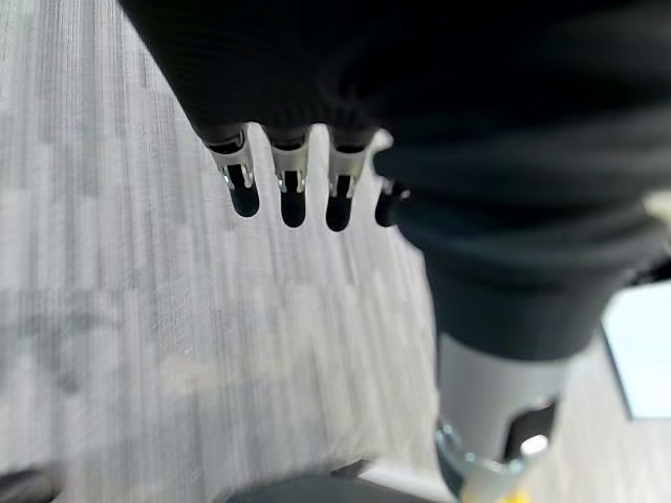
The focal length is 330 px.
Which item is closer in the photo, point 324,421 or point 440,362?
point 440,362

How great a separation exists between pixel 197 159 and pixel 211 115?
61.6 centimetres

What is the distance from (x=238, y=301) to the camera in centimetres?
60.7

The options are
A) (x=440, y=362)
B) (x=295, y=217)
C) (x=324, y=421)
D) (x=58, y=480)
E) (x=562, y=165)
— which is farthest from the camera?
(x=324, y=421)

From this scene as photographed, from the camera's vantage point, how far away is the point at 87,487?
0.428 metres

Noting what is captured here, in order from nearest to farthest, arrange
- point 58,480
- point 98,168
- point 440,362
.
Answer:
point 440,362, point 58,480, point 98,168

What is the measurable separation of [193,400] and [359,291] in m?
0.415

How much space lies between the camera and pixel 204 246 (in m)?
0.594

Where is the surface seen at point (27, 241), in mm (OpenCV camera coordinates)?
(-435, -40, 453)

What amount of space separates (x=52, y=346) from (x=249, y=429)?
31.3 cm

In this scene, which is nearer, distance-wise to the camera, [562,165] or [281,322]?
[562,165]

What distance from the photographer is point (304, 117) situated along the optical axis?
3.18 inches

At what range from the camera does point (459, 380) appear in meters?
0.104

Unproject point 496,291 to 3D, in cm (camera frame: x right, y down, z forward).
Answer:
(3.6, 0.5, 7.7)

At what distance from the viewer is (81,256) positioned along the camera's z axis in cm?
48.5

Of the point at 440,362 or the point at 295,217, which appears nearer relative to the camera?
the point at 440,362

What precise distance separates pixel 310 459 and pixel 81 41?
0.845m

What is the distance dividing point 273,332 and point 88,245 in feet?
1.065

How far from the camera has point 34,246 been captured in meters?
0.455

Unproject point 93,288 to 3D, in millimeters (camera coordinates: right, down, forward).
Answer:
(-366, 27, 484)

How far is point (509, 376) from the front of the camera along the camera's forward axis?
0.094m

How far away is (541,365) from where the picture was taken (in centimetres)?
9.0
